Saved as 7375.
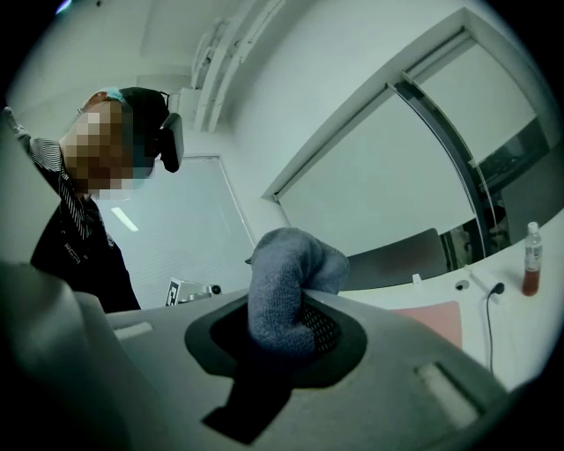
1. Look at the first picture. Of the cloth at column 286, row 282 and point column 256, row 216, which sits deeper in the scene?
point column 256, row 216
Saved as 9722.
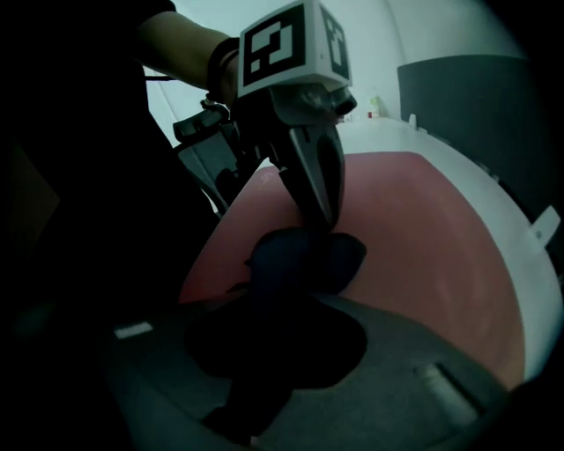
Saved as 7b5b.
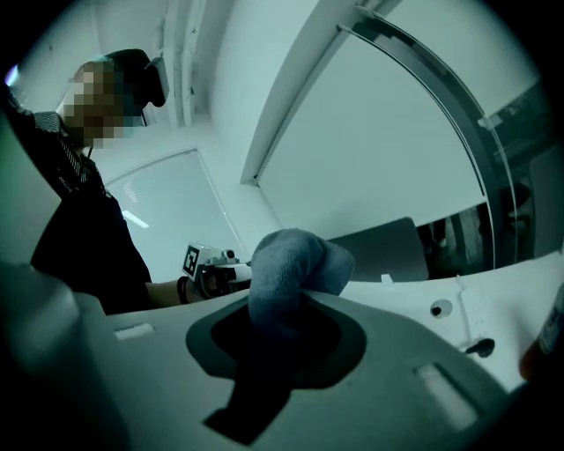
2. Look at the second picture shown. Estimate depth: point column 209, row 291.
0.129 meters
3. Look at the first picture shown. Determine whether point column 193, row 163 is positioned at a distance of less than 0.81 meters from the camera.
no
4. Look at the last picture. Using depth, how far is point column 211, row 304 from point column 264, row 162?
1.161 meters
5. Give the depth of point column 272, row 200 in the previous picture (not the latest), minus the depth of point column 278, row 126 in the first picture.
-0.736 meters
